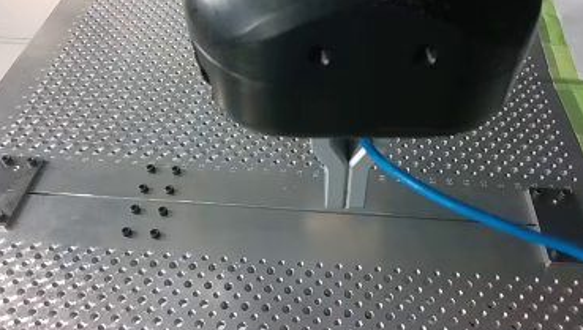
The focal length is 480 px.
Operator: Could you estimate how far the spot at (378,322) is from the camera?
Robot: The camera is 45 cm from the spot at (378,322).
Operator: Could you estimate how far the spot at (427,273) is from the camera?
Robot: The camera is 49 cm from the spot at (427,273).
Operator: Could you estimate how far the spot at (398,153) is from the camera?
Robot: The camera is 60 cm from the spot at (398,153).
